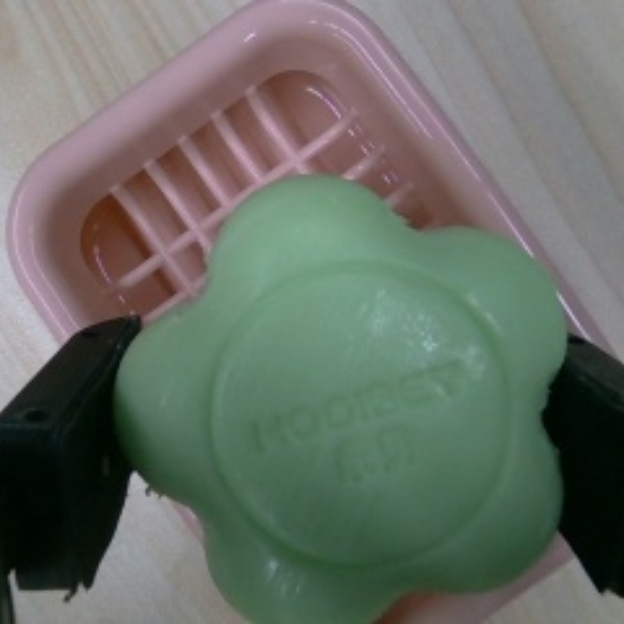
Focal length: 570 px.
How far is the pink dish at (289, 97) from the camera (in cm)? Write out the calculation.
Physical size ~ 8.2 cm
Edges: (15, 192), (450, 125)
Size in pixels = sqrt((450 - 15)**2 + (192 - 125)**2) = 440 px
Depth = focal length * physical size / size in pixels = 570 * 8.2 / 440 = 10.6 cm
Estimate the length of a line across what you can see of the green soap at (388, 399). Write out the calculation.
Physical size ~ 5.6 cm
Edges: (115, 399), (544, 399)
Size in pixels = 544 - 115 = 429 px
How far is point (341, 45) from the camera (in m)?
0.10
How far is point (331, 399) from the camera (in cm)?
6.7
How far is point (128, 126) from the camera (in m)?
0.11
